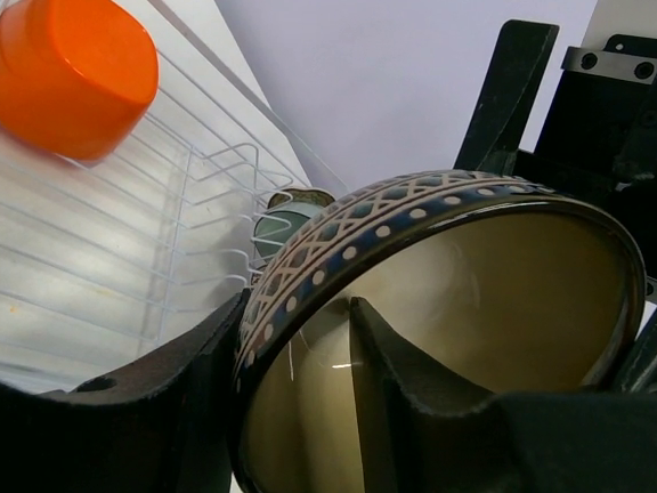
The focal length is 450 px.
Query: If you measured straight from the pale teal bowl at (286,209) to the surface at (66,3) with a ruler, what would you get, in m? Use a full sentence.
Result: Going straight from the pale teal bowl at (286,209) to the surface at (66,3) covers 0.263 m.
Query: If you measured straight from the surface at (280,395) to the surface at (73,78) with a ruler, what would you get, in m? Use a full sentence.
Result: Going straight from the surface at (280,395) to the surface at (73,78) covers 0.268 m.
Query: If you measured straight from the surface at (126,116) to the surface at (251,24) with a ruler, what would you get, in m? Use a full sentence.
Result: Going straight from the surface at (126,116) to the surface at (251,24) covers 0.445 m.
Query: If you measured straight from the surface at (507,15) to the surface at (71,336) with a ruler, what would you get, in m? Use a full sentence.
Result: Going straight from the surface at (507,15) to the surface at (71,336) covers 0.635 m.
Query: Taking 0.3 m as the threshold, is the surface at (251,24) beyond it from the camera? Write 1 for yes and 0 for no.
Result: 1
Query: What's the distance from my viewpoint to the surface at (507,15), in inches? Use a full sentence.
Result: The surface at (507,15) lies at roughly 23.7 in from the camera.
